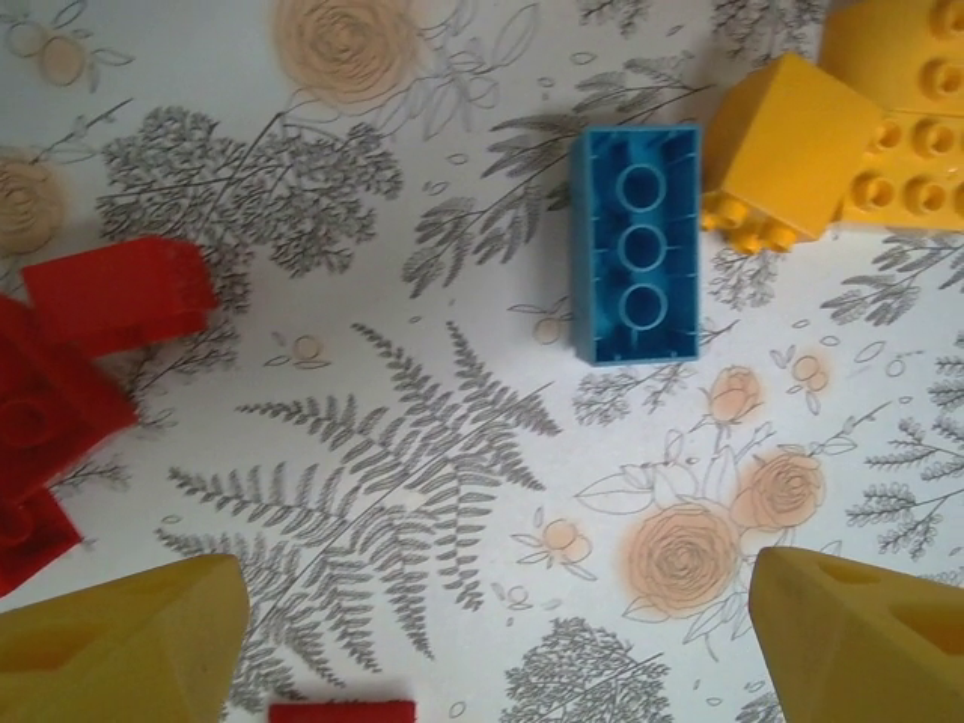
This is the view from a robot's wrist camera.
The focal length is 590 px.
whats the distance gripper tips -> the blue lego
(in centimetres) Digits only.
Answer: 10.7
